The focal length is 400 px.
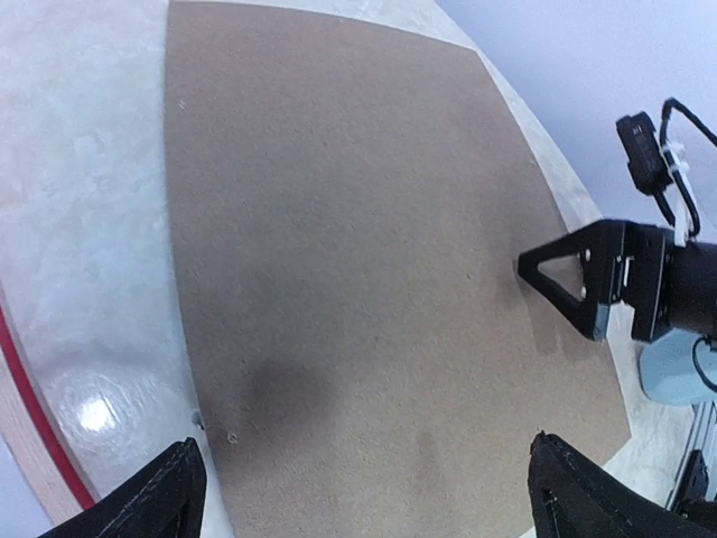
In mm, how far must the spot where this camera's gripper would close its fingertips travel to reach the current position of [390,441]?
97

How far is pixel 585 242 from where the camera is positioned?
201 millimetres

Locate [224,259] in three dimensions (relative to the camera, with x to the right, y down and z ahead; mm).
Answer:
(-64, -5, 182)

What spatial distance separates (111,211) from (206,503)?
142mm

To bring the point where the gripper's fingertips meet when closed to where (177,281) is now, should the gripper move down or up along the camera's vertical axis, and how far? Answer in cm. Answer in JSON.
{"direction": "up", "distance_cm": 4.5}

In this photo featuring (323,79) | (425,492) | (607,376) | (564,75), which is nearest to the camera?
(425,492)

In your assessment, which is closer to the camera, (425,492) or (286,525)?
(286,525)

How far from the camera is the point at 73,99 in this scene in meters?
0.173

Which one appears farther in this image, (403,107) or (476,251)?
(403,107)

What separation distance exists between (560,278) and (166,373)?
0.278 m

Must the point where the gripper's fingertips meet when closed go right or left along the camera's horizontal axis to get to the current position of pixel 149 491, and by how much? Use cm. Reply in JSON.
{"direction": "left", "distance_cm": 4.8}

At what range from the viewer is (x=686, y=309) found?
165 mm

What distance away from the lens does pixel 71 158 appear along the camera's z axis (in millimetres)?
163

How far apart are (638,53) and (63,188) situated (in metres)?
0.521

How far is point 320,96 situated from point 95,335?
7.77 inches

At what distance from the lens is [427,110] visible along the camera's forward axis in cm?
28.9

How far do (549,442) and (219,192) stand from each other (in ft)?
0.594

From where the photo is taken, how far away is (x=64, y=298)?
0.143 metres

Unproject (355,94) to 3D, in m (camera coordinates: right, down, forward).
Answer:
(-0.003, -0.124, 0.261)

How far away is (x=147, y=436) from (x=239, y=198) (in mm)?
123

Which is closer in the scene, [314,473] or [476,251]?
[314,473]

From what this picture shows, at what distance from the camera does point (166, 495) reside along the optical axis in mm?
76

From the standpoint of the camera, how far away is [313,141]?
0.230 metres

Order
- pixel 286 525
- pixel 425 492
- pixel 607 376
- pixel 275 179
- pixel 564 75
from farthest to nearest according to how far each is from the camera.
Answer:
pixel 564 75
pixel 607 376
pixel 275 179
pixel 425 492
pixel 286 525

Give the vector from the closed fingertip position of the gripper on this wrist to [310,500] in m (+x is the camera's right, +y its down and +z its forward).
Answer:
(-0.023, 0.053, 0.063)

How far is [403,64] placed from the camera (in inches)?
11.88

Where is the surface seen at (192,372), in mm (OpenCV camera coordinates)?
(-73, 45, 158)
